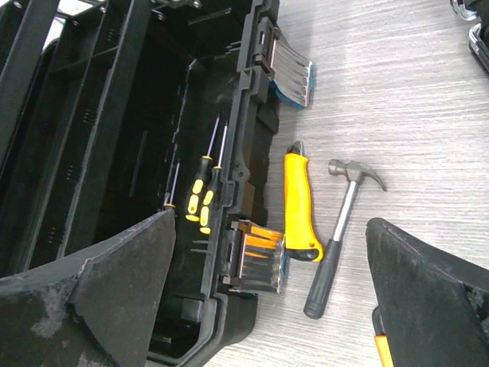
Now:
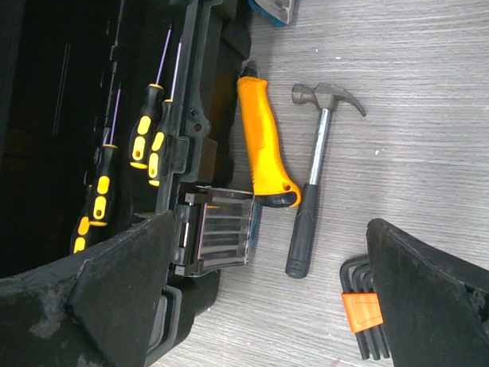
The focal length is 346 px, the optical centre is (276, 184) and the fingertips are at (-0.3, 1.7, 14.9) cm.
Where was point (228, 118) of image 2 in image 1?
[261, 177]
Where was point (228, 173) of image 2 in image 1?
[263, 221]
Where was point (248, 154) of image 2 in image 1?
[284, 215]
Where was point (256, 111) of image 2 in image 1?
[296, 181]
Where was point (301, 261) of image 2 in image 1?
[318, 303]
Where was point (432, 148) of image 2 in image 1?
[447, 209]
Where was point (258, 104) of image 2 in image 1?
[298, 175]
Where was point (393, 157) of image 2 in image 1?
[414, 217]
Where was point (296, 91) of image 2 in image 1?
[332, 164]
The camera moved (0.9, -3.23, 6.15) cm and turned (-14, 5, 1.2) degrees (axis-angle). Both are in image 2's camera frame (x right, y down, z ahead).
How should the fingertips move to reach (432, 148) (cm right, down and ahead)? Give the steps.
Match in image 1: (447, 209)
Lens distortion: small
Corrected for the turn = (447, 209) rotated by (14, -5, -1.2) degrees = (412, 121)
Parallax in y = 121 − 148 = -27 px
Pixels from centre = 121 − 184 = -63 px
Depth = (focal length × move down − pixels from centre × move ahead) / parallax = (346 × (-3.23) − (-63) × 6.15) / (-27) = (-1117.58 − (-387.45)) / (-27) = -730.13 / (-27) = 27.0 cm
Right of the camera ≈ 12.4 cm
Down from the camera ≈ -2.8 cm
From the fingertips = (right, down, depth) − fingertips = (12.4, -2.8, 27.0) − (-0.3, 1.7, 14.9) = (12.7, -4.5, 12.1) cm
Would closing now pinch that exact spot? no
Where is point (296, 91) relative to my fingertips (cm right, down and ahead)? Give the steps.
Match in image 1: (332, 164)
Lens distortion: small
Corrected for the turn = (332, 164) rotated by (14, -5, -1.2) degrees = (302, 76)
Parallax in y = 76 − 91 = -15 px
Pixels from centre = 76 − 184 = -108 px
Depth = (focal length × move down − pixels from centre × move ahead) / parallax = (346 × (-3.23) − (-108) × 6.15) / (-15) = (-1117.58 − (-664.2)) / (-15) = -453.38 / (-15) = 30.2 cm
Right of the camera = (x − centre x) × depth / focal length = (296 − 276) × 30.2 / 346 = 1.7 cm
Down from the camera = (y − centre y) × depth / focal length = (91 − 184) × 30.2 / 346 = -8.1 cm
From the fingertips = (right, down, depth) − fingertips = (1.7, -8.1, 30.2) − (-0.3, 1.7, 14.9) = (2.0, -9.8, 15.3) cm
Would closing now pinch that exact spot? no
